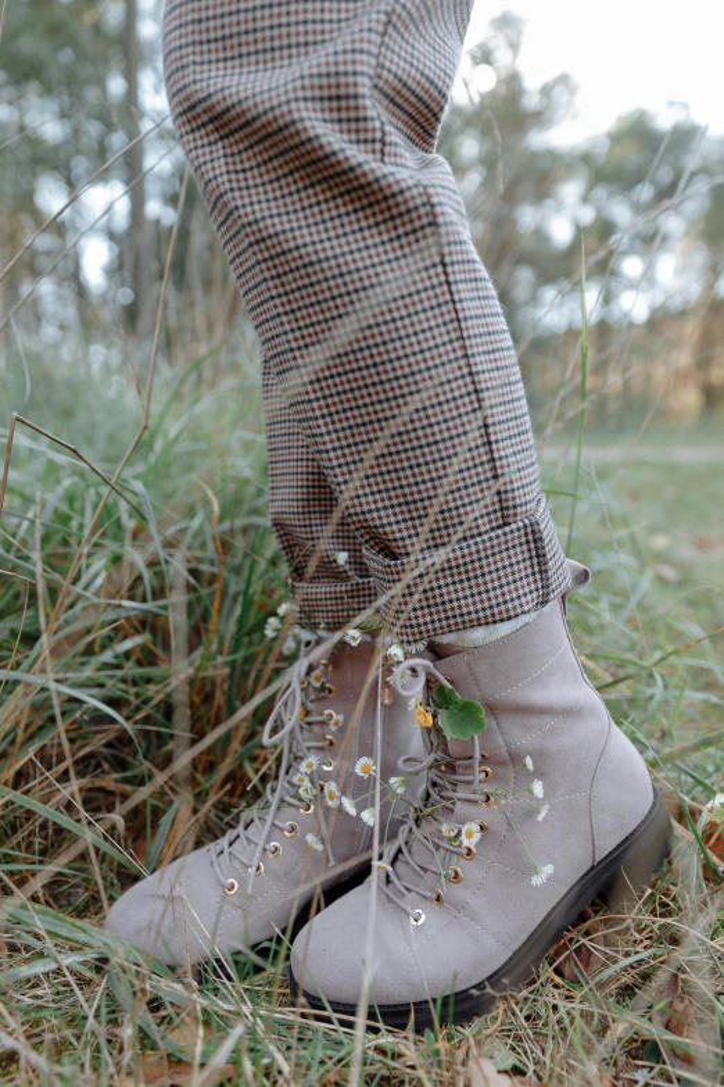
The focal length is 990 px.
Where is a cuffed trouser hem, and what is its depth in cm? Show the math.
Position in the image: (472, 579)
Endpoints: (379, 608), (562, 553)
Size in the image = sqrt((562 - 379)^2 + (608 - 553)^2) = 191 px
Actual size: about 10.4 cm
Distance = focal length * actual size / size in the image = 990 * 10.4 / 191 = 53.9 cm
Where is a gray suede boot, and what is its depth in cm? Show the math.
Position in the image: (491, 839)
Endpoints: (379, 1014), (587, 572)
Size in the image = sqrt((587 - 379)^2 + (1014 - 572)^2) = 488 px
Actual size: about 28.0 cm
Distance = focal length * actual size / size in the image = 990 * 28.0 / 488 = 56.8 cm
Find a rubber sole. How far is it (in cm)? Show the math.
Position in the image: (543, 939)
Endpoints: (323, 1016), (670, 844)
Size in the image = sqrt((670 - 323)^2 + (1016 - 844)^2) = 387 px
Actual size: about 22.7 cm
Distance = focal length * actual size / size in the image = 990 * 22.7 / 387 = 58.1 cm
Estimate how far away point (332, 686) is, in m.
0.656
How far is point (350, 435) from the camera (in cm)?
53.8
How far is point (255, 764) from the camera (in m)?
0.730
